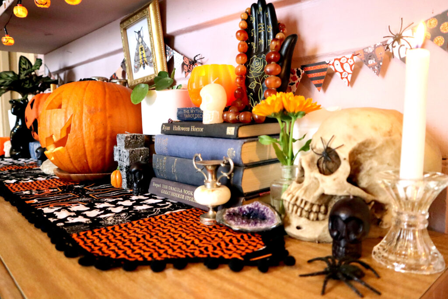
Please tell me the depth of the resin human skull as seen from the camera. Give it in millimetres. Format: JSON
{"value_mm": 453}

What's the depth of the white pillar candle located at 414,112 in this frame? Give it in millimetres. Format: JSON
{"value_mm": 402}

From the camera, how far is the black skull figurine located at 348,226? Give it in millimetres. Format: JSON
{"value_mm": 417}

quick q: the blue hardcover book located at 237,176 under 900 millimeters from the cam? Format: JSON
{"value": true}

what depth is the amber bead garland located at 242,71 at
Give it in millimetres. Format: JSON
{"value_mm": 662}

The carved jack-o'-lantern pumpkin located at 87,124 is less than 1900 millimeters from camera, true? Format: JSON
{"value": true}

Give the depth of the spot at 380,4 relative to the camera. Give it in millimetres. Format: JSON
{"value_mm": 565}

Could you estimate how far the spot at 413,198 is from the camera? Give it in millimetres. Format: JSON
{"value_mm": 411}

